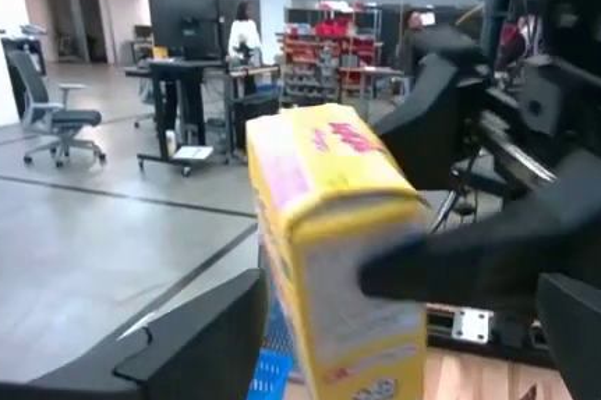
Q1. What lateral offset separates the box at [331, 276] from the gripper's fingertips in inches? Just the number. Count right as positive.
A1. -0.8

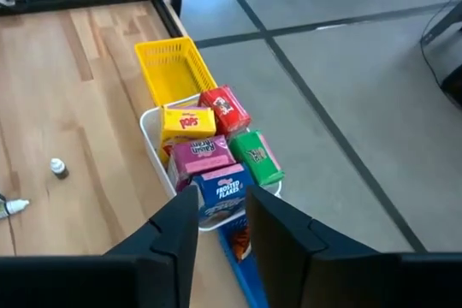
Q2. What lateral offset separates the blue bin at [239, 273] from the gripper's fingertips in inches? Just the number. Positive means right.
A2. 1.6

